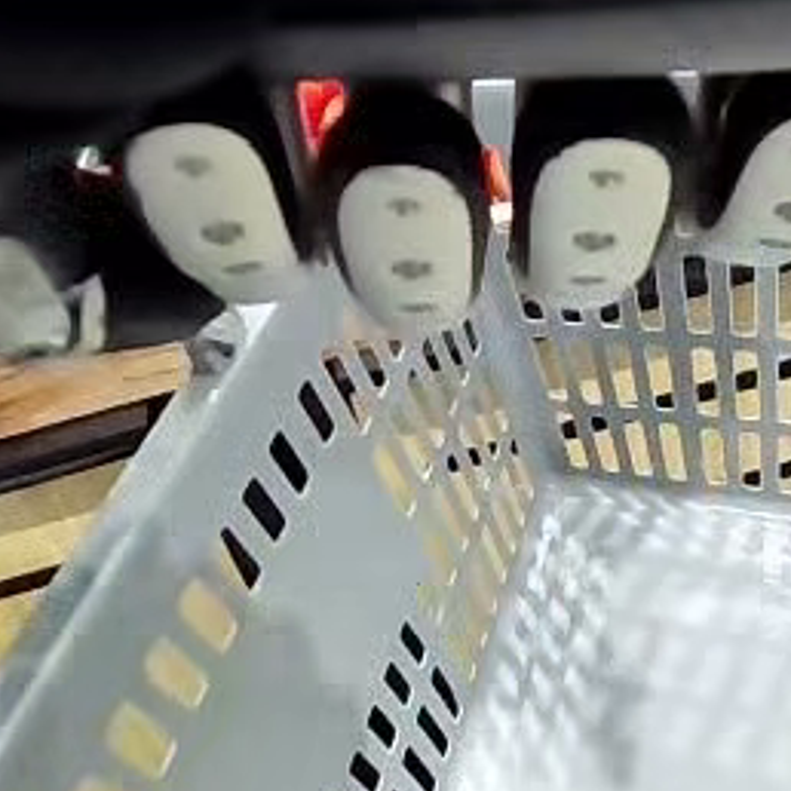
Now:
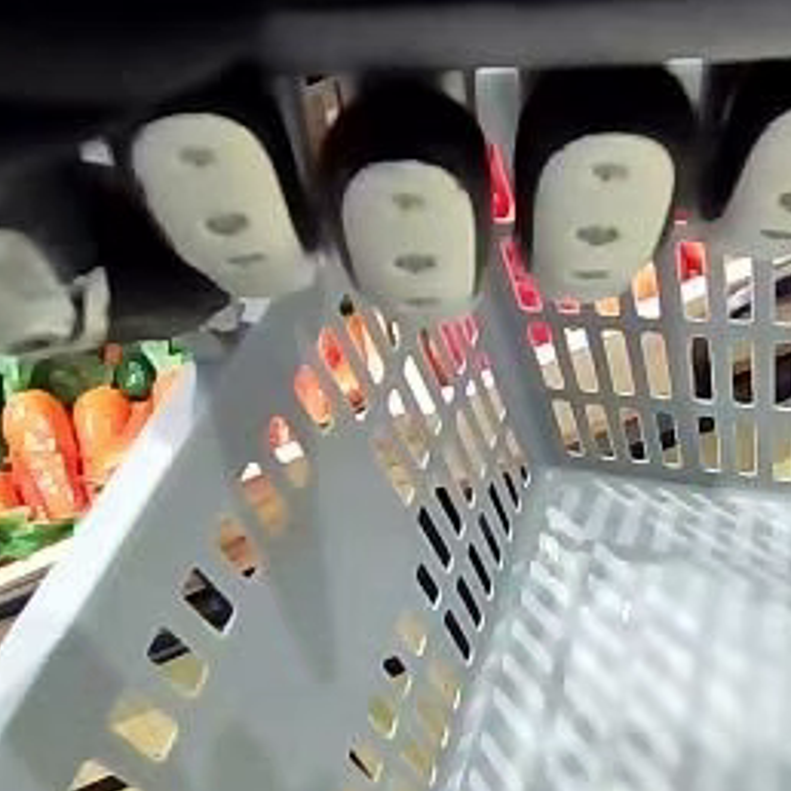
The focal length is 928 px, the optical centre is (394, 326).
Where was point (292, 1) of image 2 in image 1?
on the gripper
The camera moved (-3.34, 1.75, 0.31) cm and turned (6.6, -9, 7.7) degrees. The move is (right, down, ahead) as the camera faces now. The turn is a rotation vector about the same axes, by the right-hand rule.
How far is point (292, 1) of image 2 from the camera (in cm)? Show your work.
Match in image 1: it moves with the camera, so can't triangulate
Depth ≈ 7.2 cm
